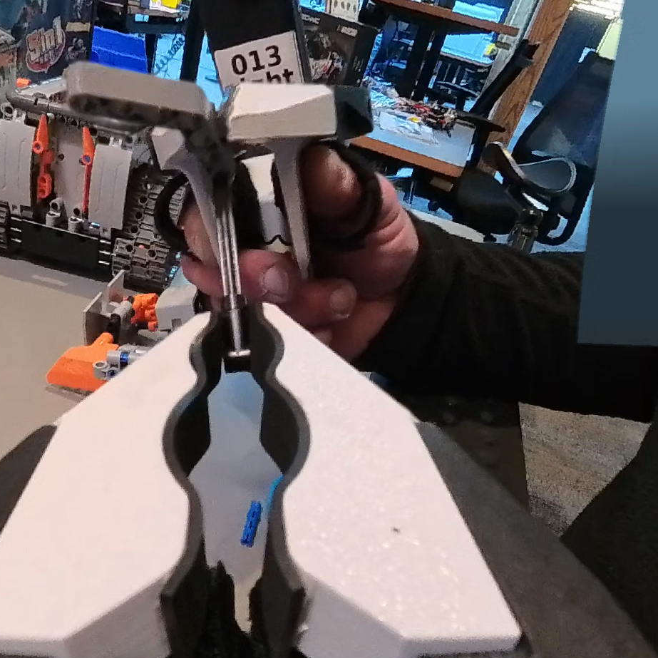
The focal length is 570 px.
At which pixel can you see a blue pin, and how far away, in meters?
[251, 523], 0.256 meters

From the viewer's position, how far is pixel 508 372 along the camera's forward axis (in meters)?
0.359

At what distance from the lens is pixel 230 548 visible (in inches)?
9.72

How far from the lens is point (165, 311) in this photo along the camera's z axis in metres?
0.333

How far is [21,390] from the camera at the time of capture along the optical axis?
28.6 centimetres

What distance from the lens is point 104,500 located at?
0.075 metres

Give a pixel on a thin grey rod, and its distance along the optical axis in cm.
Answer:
(228, 271), 15.3 cm

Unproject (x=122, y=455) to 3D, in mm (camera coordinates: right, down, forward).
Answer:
(-32, 19, 83)

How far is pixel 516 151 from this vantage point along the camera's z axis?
2.691 metres

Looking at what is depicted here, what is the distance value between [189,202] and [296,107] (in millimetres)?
67

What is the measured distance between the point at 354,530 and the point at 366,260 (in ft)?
0.660

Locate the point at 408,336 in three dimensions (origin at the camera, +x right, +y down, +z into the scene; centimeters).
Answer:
(3.9, 0.5, 31.8)

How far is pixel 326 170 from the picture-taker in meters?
0.205

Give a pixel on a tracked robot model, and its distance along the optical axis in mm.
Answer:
(67, 190), 386 mm

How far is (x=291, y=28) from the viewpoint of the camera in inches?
10.88

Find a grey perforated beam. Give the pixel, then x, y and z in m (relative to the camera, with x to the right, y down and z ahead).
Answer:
(141, 98), at (-0.043, -0.051, 0.128)
